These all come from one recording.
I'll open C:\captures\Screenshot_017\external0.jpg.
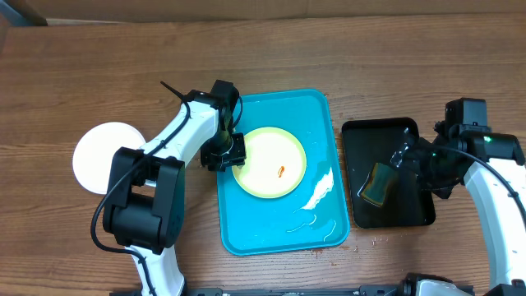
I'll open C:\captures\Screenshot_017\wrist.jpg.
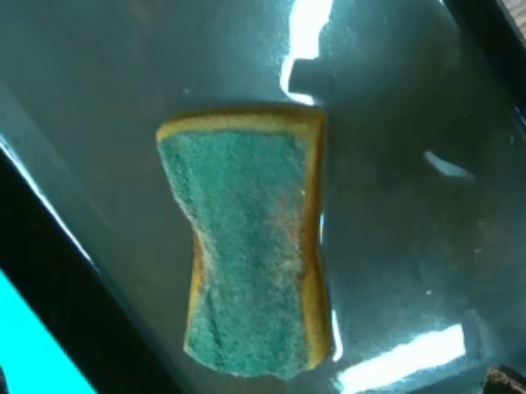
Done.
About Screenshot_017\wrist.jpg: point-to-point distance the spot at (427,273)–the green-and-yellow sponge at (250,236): 7cm
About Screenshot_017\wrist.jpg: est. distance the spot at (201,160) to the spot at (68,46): 7cm
